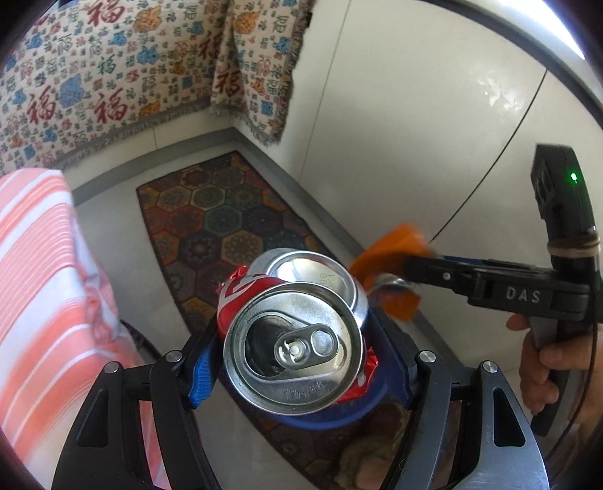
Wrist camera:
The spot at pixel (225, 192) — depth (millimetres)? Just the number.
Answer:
799
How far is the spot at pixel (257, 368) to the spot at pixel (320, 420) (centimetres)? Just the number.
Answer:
24.8
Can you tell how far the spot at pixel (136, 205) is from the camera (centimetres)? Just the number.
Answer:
69.0
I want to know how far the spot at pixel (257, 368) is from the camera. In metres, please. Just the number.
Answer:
0.087
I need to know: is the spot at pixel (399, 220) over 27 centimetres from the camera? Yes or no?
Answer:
Yes
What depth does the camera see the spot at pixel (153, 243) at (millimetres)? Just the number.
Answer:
620
